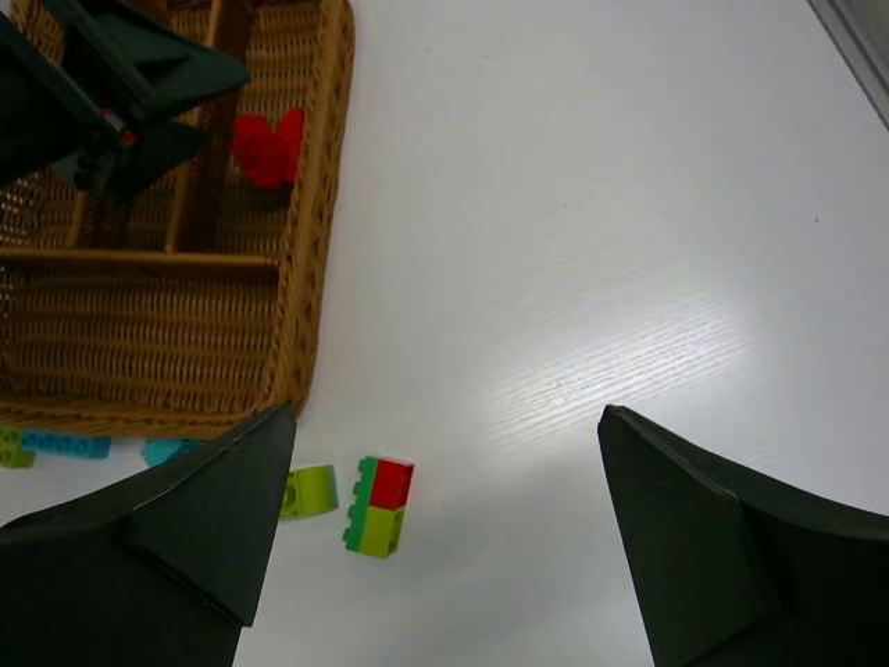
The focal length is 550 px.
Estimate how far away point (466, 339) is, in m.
0.410
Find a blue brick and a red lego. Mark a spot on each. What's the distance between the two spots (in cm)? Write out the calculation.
Blue brick: at (60, 445), depth ≈ 42.5 cm
Red lego: at (393, 473), depth ≈ 36.9 cm
Offset in the image plane ≈ 26.9 cm
Depth offset = 42.5 - 36.9 = 5.6 cm
Total distance = √(offset in the image plane² + depth offset²) = √(26.9² + 5.6²) = 27.5 cm
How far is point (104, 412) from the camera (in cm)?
38.1
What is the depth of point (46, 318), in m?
0.458
